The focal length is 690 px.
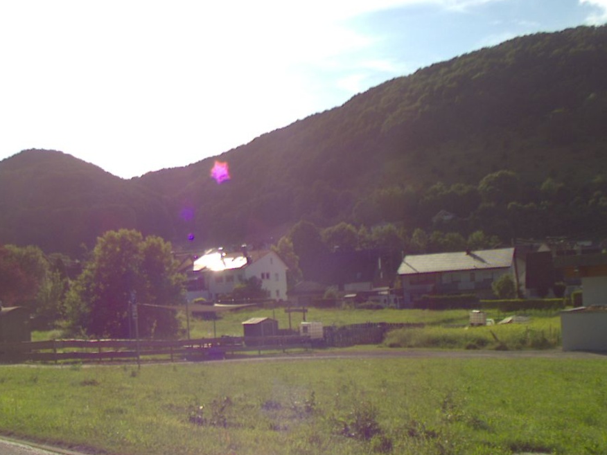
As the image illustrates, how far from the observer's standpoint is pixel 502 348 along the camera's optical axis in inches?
1506

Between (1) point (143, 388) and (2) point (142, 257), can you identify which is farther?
(2) point (142, 257)

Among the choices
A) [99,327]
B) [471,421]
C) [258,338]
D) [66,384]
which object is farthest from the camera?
[99,327]

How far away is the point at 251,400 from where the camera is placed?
42.8ft

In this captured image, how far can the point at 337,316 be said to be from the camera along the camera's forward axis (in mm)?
80177

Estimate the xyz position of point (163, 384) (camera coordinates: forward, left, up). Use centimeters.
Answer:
(1742, 366, -394)

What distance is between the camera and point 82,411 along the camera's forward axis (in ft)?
37.8

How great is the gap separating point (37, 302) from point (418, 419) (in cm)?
6916

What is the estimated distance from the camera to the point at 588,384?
18.4 m

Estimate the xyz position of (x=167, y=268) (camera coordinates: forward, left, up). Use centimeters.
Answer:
(5427, 1091, -312)

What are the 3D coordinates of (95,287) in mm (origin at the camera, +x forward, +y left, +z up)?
(55646, 17385, -4810)

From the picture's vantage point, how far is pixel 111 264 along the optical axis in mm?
52703

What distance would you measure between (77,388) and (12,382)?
99.9 inches

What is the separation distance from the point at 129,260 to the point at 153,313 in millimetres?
5651

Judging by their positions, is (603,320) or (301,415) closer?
(301,415)

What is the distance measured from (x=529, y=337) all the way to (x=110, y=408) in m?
33.9

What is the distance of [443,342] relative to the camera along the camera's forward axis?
4127cm

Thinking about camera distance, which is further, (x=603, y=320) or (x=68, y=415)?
(x=603, y=320)

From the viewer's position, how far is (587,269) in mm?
38951

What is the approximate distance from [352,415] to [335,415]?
11.6 inches

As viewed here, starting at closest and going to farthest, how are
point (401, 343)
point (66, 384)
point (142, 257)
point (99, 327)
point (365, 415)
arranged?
point (365, 415) < point (66, 384) < point (401, 343) < point (99, 327) < point (142, 257)

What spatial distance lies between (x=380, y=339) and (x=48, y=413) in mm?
38632

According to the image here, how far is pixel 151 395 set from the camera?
14.2 m
